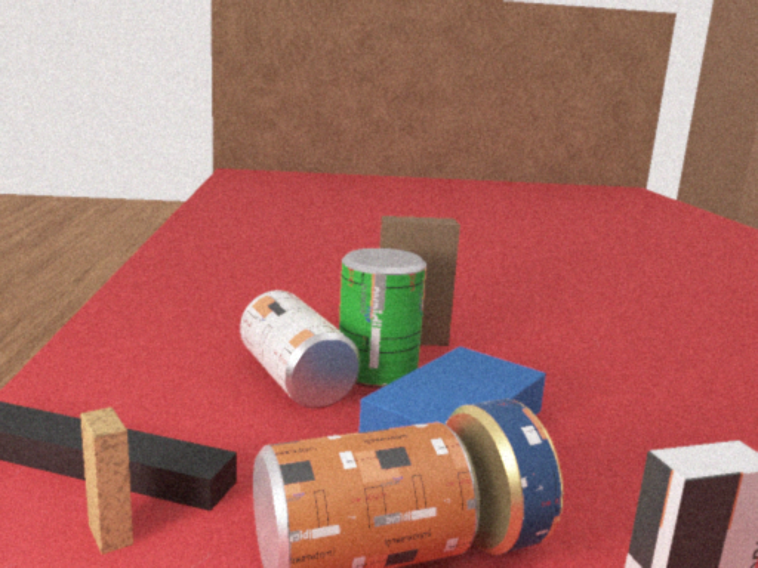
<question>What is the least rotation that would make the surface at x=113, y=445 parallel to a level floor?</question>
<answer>90 deg</answer>
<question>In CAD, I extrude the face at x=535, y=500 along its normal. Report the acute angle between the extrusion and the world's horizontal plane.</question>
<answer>13 deg</answer>
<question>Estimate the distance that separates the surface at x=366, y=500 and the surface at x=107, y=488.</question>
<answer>14 centimeters</answer>
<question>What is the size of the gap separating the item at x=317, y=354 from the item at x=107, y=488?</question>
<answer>16 centimeters</answer>
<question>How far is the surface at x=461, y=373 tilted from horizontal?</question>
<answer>0 deg</answer>
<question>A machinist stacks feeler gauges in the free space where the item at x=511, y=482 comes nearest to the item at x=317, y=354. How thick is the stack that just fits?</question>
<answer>14 centimeters</answer>
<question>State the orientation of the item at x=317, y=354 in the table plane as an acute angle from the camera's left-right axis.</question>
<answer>62 deg</answer>
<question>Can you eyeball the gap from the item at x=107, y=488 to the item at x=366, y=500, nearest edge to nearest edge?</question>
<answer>7 centimeters</answer>
